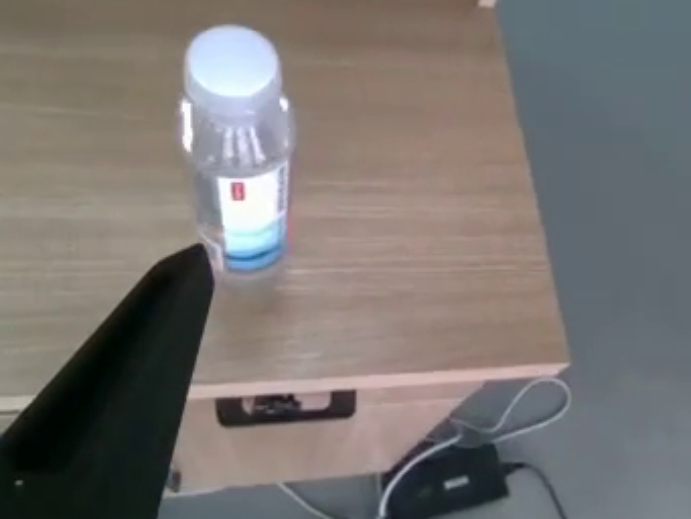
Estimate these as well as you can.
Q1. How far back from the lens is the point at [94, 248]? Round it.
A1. The camera is 0.45 m from the point at [94, 248].

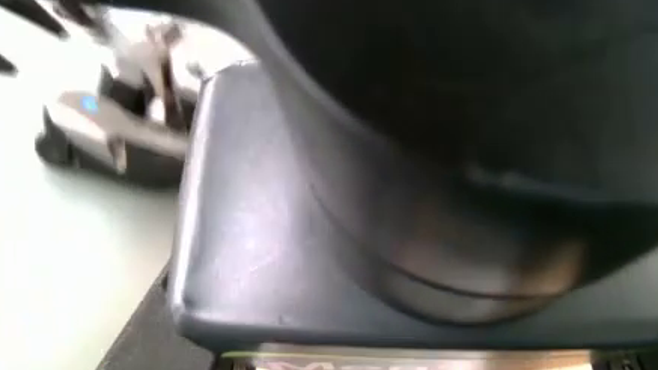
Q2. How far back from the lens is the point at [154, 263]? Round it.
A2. The camera is 1.45 m from the point at [154, 263].

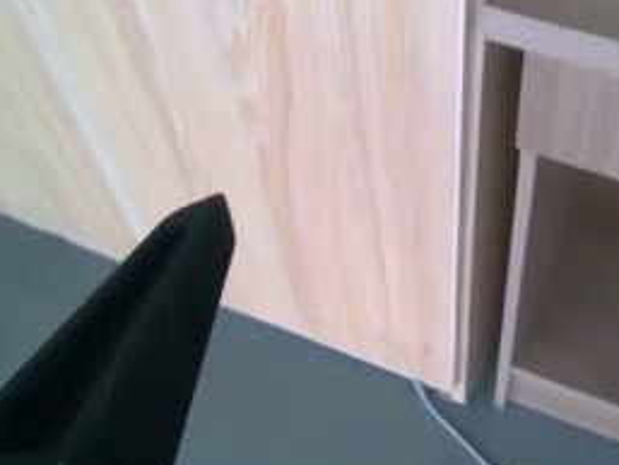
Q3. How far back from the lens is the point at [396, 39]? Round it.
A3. The camera is 0.56 m from the point at [396, 39].

